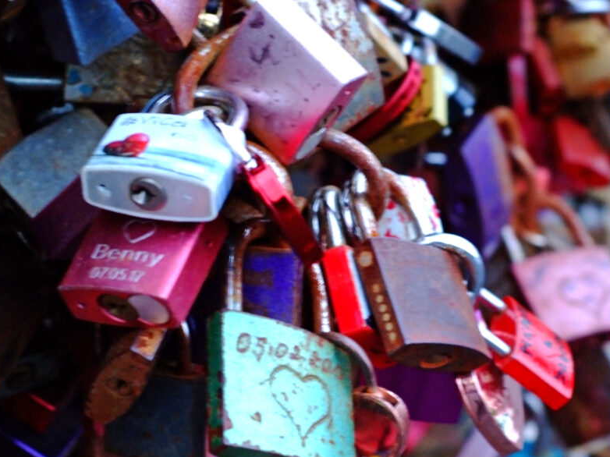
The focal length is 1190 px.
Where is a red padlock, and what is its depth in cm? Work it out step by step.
Position in the image: (531, 351)
Endpoints: (486, 292), (567, 402)
Size in the image = sqrt((567 - 486)^2 + (402 - 292)^2) = 137 px
True size: about 3.8 cm
Distance from the camera = focal length * true size / size in the image = 1190 * 3.8 / 137 = 33.0 cm
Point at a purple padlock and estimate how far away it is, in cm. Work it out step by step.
Position in the image: (479, 186)
Endpoints: (482, 255), (485, 115)
Size in the image = sqrt((485 - 482)^2 + (255 - 115)^2) = 140 px
True size: about 4.7 cm
Distance from the camera = focal length * true size / size in the image = 1190 * 4.7 / 140 = 40.0 cm
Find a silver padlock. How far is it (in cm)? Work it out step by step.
Position in the image: (167, 161)
Endpoints: (83, 196), (245, 125)
Size in the image = sqrt((245 - 83)^2 + (196 - 125)^2) = 177 px
True size: about 4.0 cm
Distance from the camera = focal length * true size / size in the image = 1190 * 4.0 / 177 = 26.9 cm
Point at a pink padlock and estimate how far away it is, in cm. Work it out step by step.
Position in the image: (140, 269)
Endpoints: (61, 293), (221, 245)
Size in the image = sqrt((221 - 61)^2 + (293 - 245)^2) = 167 px
True size: about 3.9 cm
Distance from the camera = focal length * true size / size in the image = 1190 * 3.9 / 167 = 27.8 cm
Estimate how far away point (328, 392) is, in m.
0.29
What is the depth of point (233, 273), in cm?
30.0
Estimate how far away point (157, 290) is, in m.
0.27
